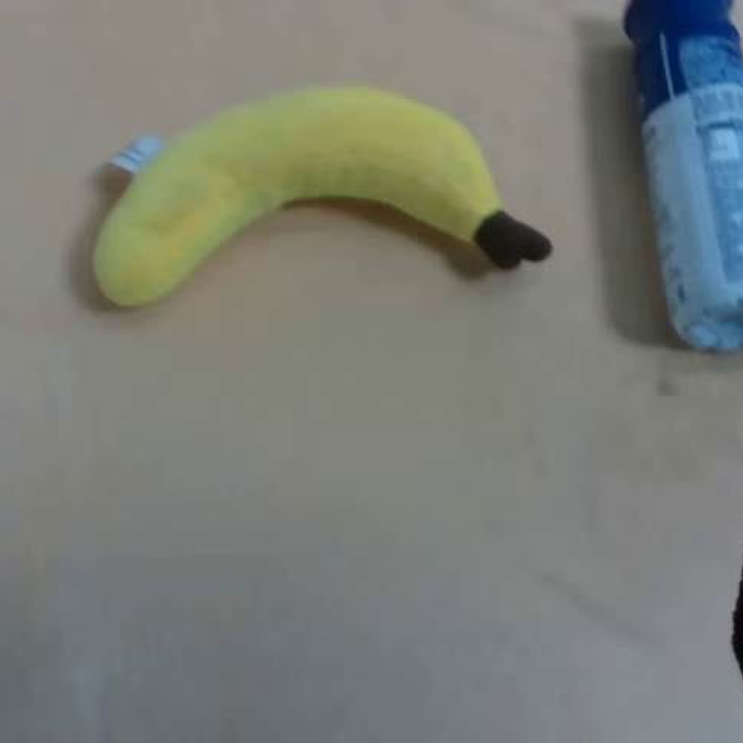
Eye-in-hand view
### Give the distance from the end effector fingertips to the banana. Report lengths in cm. No need to be exact.
Approximately 29 cm.

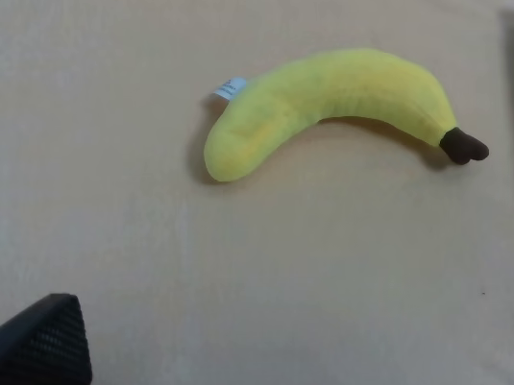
### Give the distance from the end effector fingertips to the banana. Report lengths in cm. No need to be exact.
Approximately 28 cm.

